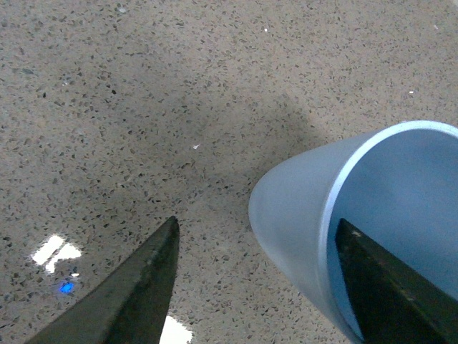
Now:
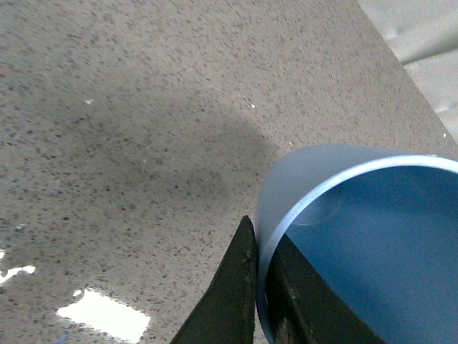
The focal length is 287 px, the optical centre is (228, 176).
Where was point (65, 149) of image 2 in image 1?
[170, 194]
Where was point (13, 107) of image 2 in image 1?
[130, 150]
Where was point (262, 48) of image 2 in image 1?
[371, 93]
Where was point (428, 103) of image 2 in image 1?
out of view
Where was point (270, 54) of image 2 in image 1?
[378, 99]
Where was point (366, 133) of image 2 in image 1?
out of view
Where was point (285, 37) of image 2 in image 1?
[396, 81]
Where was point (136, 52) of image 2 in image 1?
[245, 97]
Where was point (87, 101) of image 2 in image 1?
[195, 146]
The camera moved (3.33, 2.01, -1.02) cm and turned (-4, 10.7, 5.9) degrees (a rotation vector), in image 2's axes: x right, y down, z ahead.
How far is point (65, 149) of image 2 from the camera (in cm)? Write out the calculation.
Same point in image 1: (170, 194)
Lens distortion: small
Without the rotation = (170, 194) rotated by (4, -10.7, -5.9) degrees = (113, 183)
Parallax in x = 113 − 65 = 48 px
Pixels from centre = 113 − 228 = -115 px
Depth = (focal length × move right − pixels from centre × move ahead) / parallax = (287 × 3.33 − (-115) × (-1.02)) / 48 = (955.71 − 117.3) / 48 = 838.41 / 48 = 17.5 cm
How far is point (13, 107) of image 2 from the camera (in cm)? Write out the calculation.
Same point in image 1: (130, 150)
Lens distortion: small
Without the rotation = (130, 150) rotated by (4, -10.7, -5.9) degrees = (61, 141)
Parallax in x = 61 − 13 = 48 px
Pixels from centre = 61 − 228 = -167 px
Depth = (focal length × move right − pixels from centre × move ahead) / parallax = (287 × 3.33 − (-167) × (-1.02)) / 48 = (955.71 − 170.34) / 48 = 785.37 / 48 = 16.4 cm
